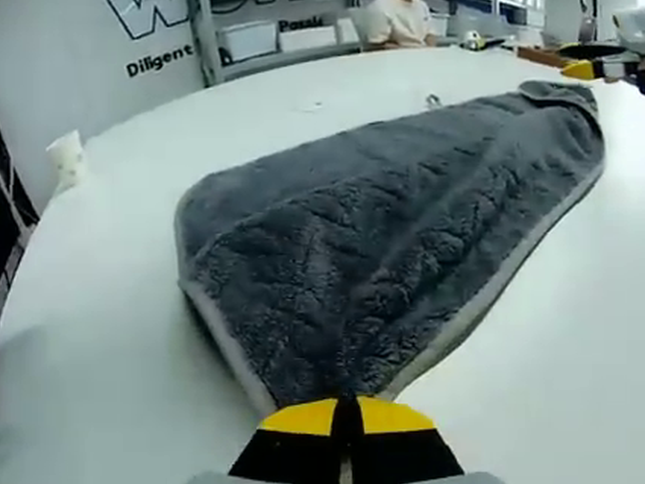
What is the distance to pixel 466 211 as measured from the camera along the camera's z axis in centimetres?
19.1

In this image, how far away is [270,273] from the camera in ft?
0.563

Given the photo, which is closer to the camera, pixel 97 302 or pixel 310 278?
pixel 310 278

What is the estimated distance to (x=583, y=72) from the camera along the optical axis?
0.278m

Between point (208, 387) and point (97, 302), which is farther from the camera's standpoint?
point (97, 302)

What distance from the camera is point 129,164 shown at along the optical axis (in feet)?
1.422

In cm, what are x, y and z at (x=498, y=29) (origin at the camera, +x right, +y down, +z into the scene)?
(188.8, -239.5, 258.5)

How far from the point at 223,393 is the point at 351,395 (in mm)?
61

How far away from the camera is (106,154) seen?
54.2cm

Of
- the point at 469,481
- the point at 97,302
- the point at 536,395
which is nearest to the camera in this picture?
the point at 469,481

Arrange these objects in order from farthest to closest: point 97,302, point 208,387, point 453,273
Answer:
1. point 97,302
2. point 453,273
3. point 208,387

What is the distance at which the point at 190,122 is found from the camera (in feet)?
1.813

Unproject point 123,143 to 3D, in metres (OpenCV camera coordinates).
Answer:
(-0.426, -0.213, 0.569)

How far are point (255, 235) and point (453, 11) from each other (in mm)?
4377

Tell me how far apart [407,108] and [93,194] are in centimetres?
46.8

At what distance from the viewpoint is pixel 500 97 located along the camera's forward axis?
17.15 inches

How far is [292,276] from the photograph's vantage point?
16.9cm

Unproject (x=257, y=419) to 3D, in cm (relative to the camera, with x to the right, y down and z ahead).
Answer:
(-3.0, 7.7, 12.3)

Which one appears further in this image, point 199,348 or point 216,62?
point 216,62

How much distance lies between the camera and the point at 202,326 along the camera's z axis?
0.553 feet

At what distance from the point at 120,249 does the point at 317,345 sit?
0.209 meters

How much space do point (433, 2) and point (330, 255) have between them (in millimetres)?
4081

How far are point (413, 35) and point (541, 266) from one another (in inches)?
77.26
